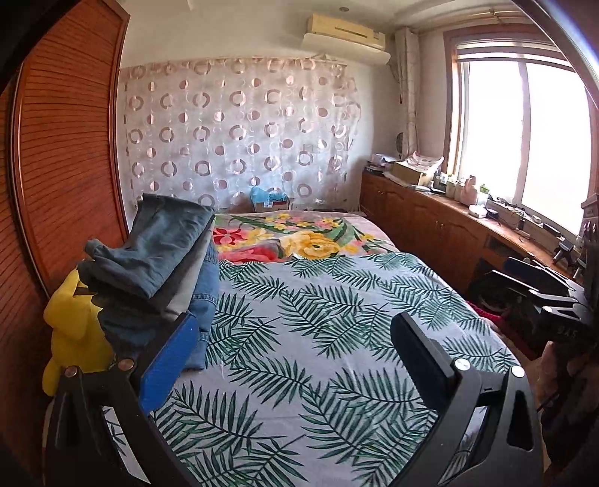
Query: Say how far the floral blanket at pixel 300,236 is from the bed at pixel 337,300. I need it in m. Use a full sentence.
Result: A string stretched from the floral blanket at pixel 300,236 to the bed at pixel 337,300 would measure 0.83 metres.
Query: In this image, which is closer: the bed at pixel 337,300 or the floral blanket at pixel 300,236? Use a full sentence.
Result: Looking at the bed at pixel 337,300 and the floral blanket at pixel 300,236, the camera sits closer to the bed.
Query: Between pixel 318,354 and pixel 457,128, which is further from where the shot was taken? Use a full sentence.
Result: Of pixel 457,128 and pixel 318,354, the camera is farther from pixel 457,128.
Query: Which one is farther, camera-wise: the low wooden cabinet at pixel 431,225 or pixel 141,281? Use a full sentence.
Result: Looking at the low wooden cabinet at pixel 431,225 and pixel 141,281, the one further back is the low wooden cabinet at pixel 431,225.
